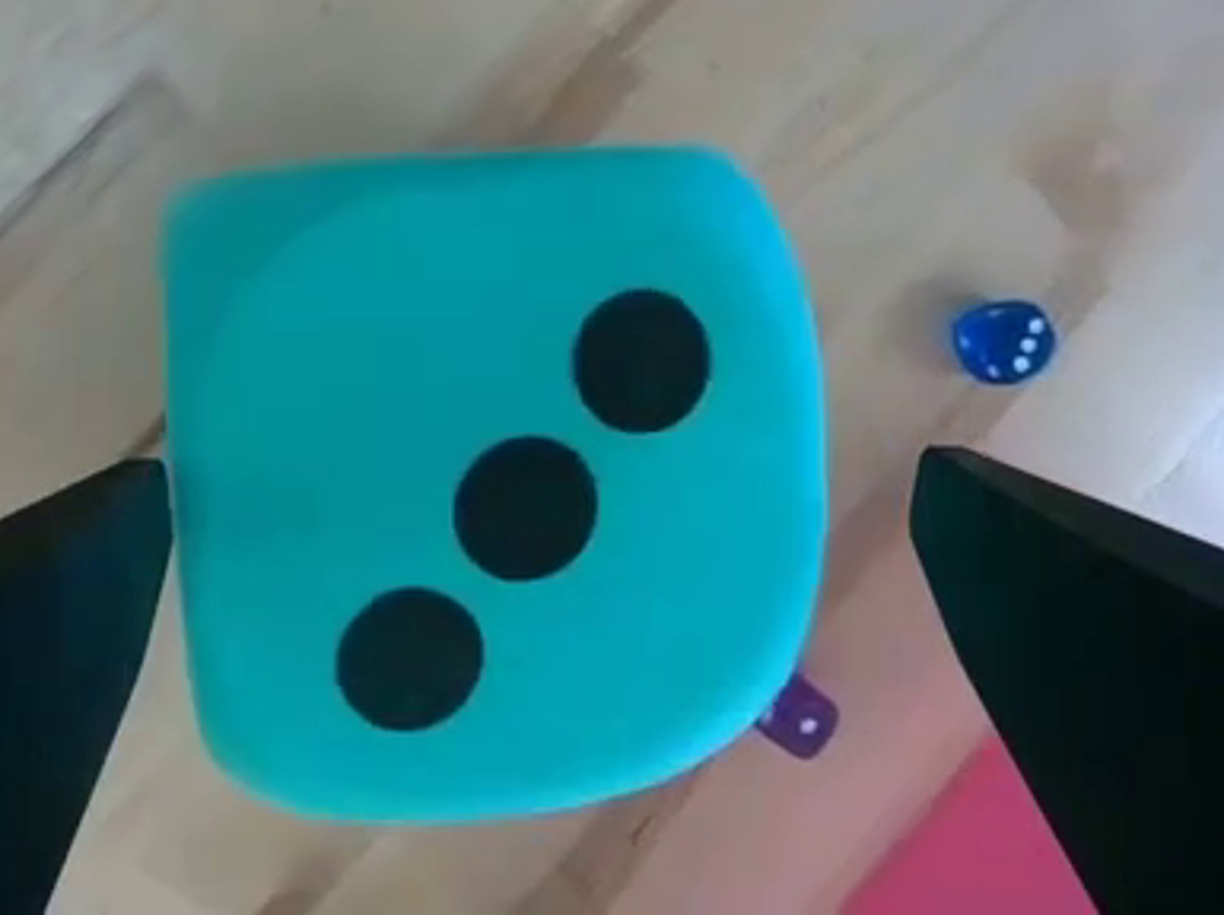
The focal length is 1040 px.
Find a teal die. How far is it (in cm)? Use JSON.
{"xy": [491, 519], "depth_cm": 11.7}
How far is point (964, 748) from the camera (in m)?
0.232
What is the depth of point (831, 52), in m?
0.207
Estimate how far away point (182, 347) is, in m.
0.114
